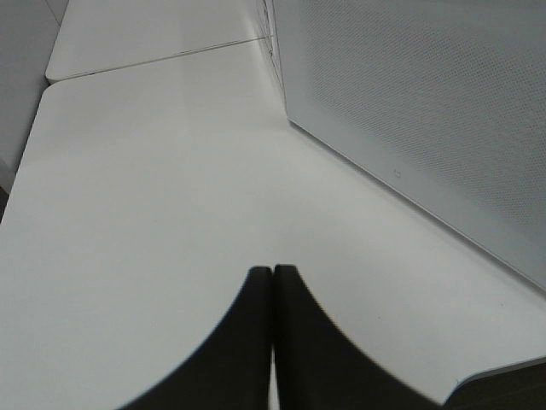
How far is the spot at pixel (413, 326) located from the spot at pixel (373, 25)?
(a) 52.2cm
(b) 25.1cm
(b)
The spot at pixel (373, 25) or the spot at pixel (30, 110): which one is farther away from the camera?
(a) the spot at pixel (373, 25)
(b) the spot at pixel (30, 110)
(b)
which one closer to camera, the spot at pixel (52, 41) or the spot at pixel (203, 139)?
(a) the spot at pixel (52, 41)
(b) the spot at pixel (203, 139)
(b)
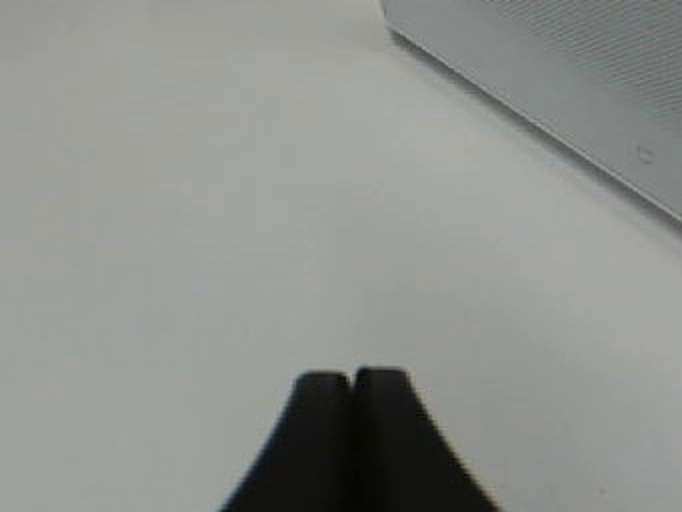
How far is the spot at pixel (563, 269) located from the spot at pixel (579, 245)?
1.5cm
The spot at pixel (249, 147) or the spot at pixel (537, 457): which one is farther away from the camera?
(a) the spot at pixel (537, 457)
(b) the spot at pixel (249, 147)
(b)
